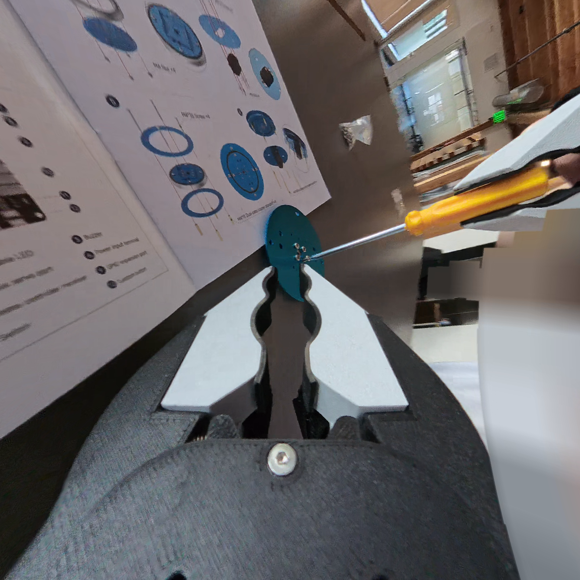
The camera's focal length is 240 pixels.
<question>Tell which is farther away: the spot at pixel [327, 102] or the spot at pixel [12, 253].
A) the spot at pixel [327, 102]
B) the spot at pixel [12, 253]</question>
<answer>A)</answer>
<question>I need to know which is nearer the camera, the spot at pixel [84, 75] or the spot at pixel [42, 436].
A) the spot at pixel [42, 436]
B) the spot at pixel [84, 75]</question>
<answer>A)</answer>
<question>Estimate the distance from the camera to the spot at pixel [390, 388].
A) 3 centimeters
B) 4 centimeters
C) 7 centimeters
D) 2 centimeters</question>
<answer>C)</answer>
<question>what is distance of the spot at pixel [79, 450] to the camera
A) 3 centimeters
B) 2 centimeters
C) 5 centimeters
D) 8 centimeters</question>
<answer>D)</answer>
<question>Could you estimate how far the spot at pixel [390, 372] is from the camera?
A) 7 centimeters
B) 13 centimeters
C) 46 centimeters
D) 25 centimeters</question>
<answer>A)</answer>
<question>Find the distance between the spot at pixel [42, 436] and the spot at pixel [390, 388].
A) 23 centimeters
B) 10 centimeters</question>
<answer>B)</answer>
